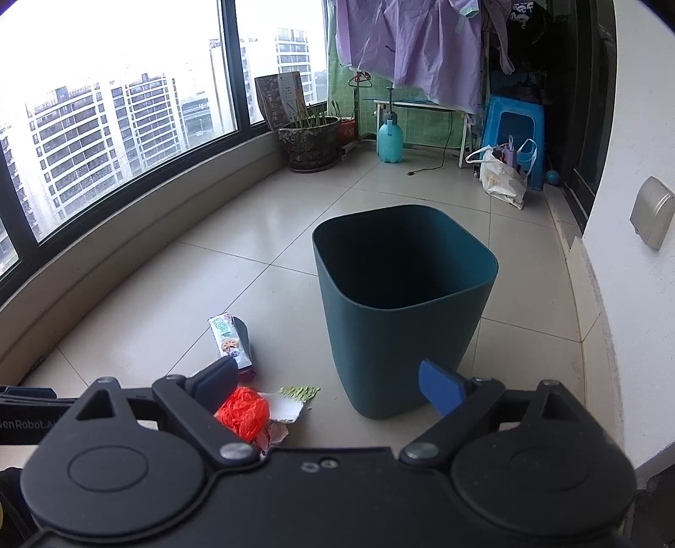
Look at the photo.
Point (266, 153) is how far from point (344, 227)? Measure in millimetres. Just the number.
1160
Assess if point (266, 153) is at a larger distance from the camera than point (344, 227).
yes
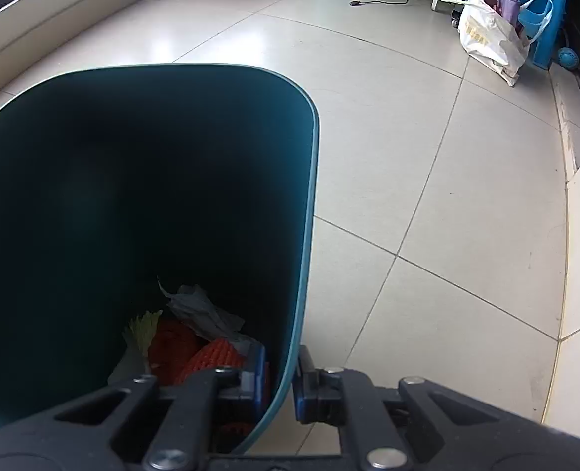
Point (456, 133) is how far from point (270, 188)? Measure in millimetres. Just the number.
559
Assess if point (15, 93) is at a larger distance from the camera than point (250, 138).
yes
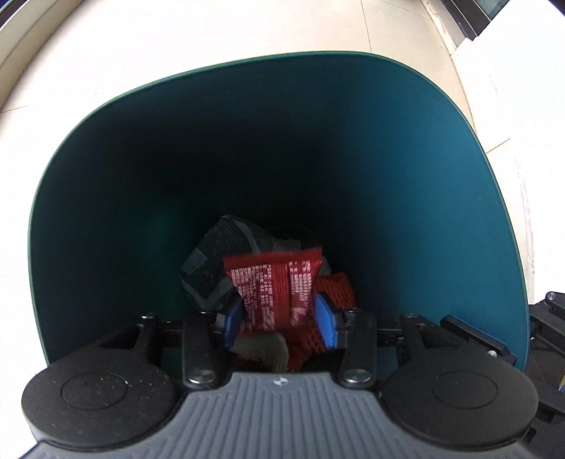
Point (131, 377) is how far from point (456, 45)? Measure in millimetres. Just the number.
963
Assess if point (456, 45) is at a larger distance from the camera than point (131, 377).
yes
